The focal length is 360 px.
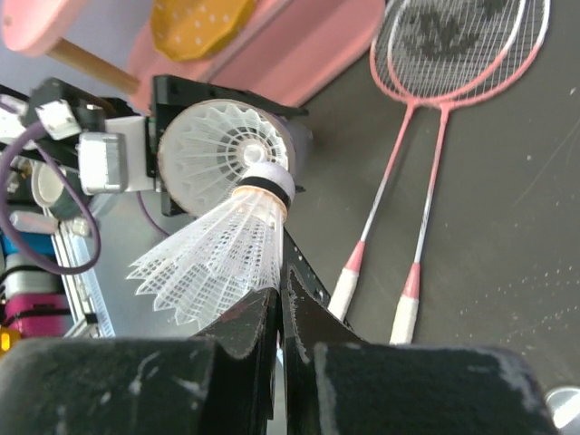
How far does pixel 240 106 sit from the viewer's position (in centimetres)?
17.4

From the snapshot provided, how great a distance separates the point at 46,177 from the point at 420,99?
0.884 m

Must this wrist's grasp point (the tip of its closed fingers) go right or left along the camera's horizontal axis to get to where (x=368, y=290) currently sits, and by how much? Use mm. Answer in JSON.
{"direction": "right", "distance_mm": 116}

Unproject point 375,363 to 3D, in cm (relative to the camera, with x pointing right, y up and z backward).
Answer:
(0.8, -1.3, -3.3)

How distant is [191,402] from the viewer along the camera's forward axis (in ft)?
0.101

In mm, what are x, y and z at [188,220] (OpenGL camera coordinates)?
(-203, 0, -714)

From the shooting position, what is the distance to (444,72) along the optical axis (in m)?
0.488

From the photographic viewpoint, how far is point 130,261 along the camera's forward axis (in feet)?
2.574

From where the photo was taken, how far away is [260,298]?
10.2 cm

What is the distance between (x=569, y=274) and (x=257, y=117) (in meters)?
0.409

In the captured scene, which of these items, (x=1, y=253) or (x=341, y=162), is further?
(x=1, y=253)

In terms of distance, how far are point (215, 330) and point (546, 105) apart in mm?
507

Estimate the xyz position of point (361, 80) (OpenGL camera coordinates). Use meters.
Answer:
(0.113, 0.223, -0.562)

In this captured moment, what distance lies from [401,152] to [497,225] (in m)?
0.160

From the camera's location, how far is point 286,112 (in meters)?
0.307

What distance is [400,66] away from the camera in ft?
1.722

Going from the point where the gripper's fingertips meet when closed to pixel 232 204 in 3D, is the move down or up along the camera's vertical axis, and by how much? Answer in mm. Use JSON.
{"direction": "up", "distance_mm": 27}

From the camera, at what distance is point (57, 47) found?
439 millimetres

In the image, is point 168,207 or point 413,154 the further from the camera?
point 413,154

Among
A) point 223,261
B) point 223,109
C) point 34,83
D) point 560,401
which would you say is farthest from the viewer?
point 34,83

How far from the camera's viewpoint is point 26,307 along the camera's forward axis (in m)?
1.763

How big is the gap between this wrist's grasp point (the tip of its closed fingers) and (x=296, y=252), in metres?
0.429

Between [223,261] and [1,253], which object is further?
[1,253]

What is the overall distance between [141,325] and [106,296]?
0.473 ft

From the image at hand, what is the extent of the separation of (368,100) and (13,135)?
49.8cm

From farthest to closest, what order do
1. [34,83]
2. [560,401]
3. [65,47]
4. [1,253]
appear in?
[1,253], [34,83], [65,47], [560,401]

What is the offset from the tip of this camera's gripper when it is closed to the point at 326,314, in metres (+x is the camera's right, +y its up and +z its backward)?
(0.013, -0.004, 0.058)
